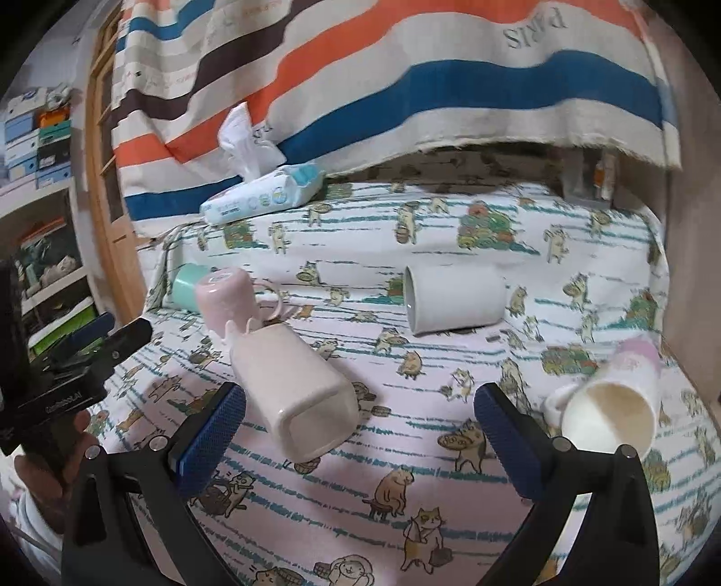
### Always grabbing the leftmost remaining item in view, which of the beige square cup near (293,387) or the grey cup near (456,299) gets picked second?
the grey cup

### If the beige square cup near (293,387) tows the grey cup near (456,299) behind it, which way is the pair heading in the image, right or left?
left

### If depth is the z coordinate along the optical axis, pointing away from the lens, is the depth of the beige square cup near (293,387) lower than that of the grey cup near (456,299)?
yes

